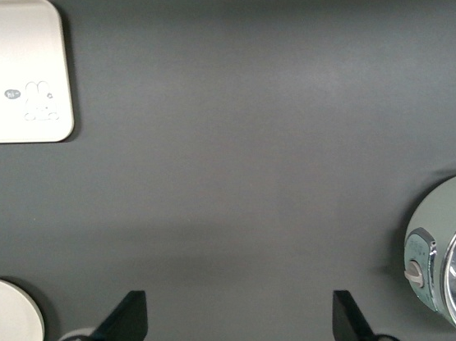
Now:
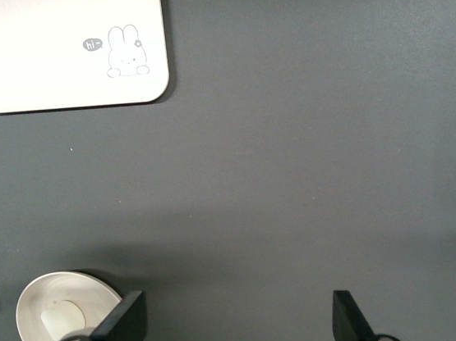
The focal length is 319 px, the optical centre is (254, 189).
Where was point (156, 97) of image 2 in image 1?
[63, 138]
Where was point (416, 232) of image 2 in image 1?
[268, 248]
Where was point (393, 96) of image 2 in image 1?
[244, 144]
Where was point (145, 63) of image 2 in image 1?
[55, 111]
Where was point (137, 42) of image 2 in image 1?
[49, 94]
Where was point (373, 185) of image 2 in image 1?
[233, 211]
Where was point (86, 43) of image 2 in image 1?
[7, 92]
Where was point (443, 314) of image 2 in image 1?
[293, 313]
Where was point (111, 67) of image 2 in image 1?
[27, 112]
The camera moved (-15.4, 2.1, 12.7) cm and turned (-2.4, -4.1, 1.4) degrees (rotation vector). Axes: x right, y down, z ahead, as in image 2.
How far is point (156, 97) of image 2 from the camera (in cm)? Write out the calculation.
Match in image 1: (63, 138)
Lens distortion: small
Without the rotation = (63, 138) rotated by (2.4, 4.1, -1.4) degrees = (90, 131)
Parallax in x = 90 - 156 = -66 px
Pixels from centre = 90 - 254 = -164 px
Depth = (focal length · move right - pixels from centre · move ahead) / parallax = (319 · (-15.4) - (-164) · 12.7) / (-66) = (-4912.6 - (-2082.8)) / (-66) = -2829.8 / (-66) = 42.9 cm
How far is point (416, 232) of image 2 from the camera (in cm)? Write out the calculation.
Match in image 1: (268, 248)
Lens distortion: small
Without the rotation = (268, 248) rotated by (2.4, 4.1, -1.4) degrees = (292, 234)
Parallax in x = 292 - 416 = -124 px
Pixels from centre = 292 - 254 = 38 px
Depth = (focal length · move right - pixels from centre · move ahead) / parallax = (319 · (-15.4) - 38 · 12.7) / (-124) = (-4912.6 - 482.6) / (-124) = -5395.2 / (-124) = 43.5 cm
